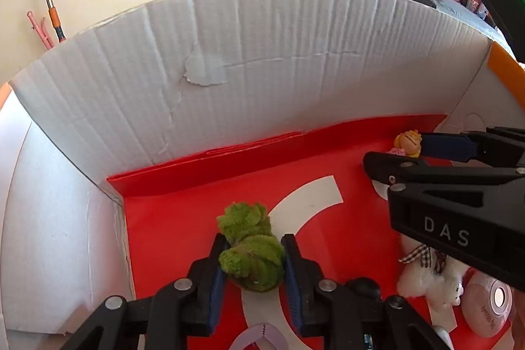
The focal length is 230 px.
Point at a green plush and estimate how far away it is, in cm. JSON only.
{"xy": [253, 260], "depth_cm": 8.9}
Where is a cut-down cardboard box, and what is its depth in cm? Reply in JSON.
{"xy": [193, 72], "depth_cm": 8.3}
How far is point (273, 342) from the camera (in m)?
0.087
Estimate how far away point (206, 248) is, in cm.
12.5
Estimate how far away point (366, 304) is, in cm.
6.8
